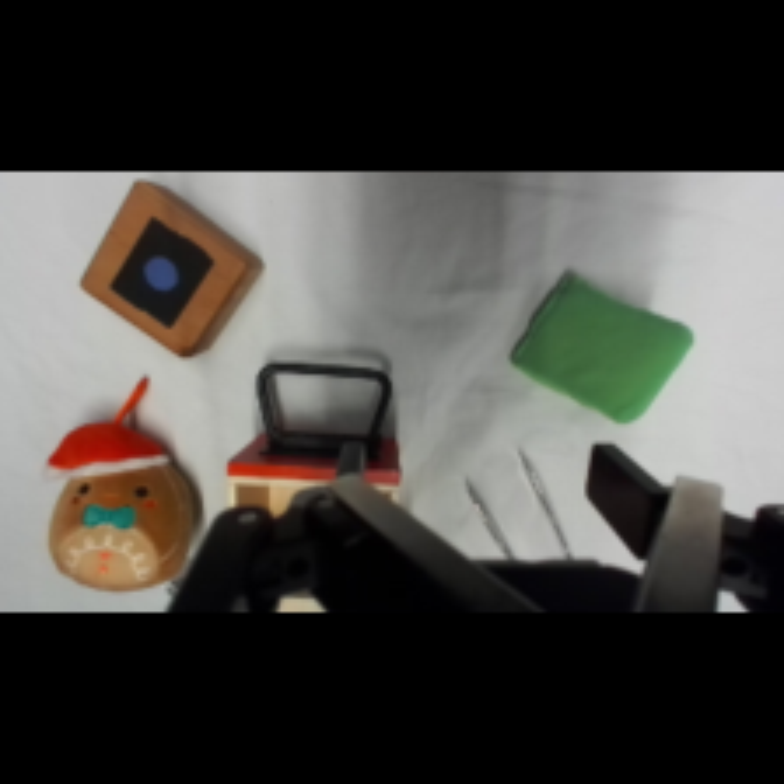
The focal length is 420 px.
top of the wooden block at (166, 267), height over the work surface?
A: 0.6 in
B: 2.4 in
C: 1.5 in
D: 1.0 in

C

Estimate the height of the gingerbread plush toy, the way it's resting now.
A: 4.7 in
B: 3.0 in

B

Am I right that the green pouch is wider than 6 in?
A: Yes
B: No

B

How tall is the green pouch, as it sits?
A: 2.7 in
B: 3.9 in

A

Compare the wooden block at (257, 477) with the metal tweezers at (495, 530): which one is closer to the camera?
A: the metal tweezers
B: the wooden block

B

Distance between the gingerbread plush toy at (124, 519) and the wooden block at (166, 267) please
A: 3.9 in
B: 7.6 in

B

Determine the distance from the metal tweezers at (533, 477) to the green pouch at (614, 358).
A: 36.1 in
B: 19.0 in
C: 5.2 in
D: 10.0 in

C

